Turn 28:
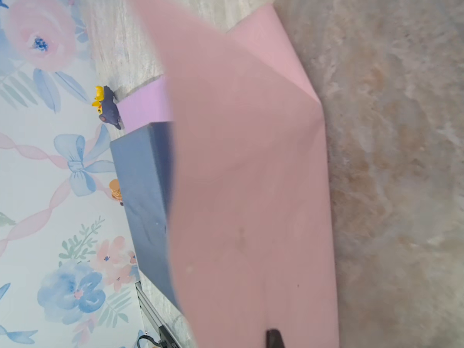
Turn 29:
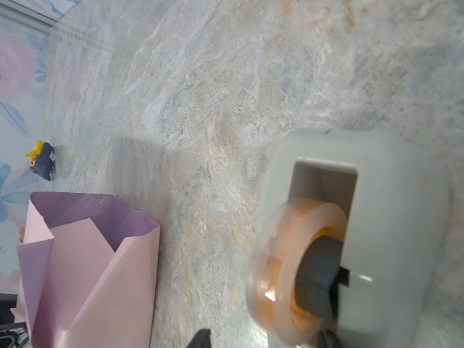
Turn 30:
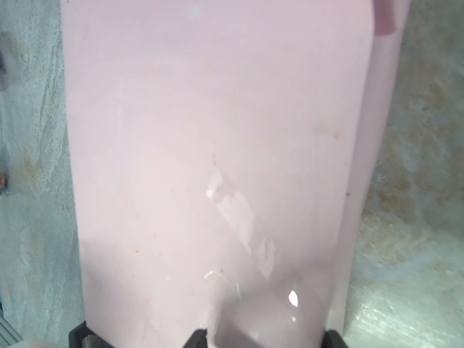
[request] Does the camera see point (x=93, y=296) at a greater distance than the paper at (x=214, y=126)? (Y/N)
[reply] Y
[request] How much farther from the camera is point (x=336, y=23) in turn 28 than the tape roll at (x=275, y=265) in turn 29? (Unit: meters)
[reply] 0.059 m
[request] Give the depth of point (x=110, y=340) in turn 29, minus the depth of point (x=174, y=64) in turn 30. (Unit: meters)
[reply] 0.124 m
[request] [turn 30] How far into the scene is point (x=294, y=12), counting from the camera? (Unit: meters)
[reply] about 0.065 m
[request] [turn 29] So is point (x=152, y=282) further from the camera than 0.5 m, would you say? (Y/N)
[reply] N
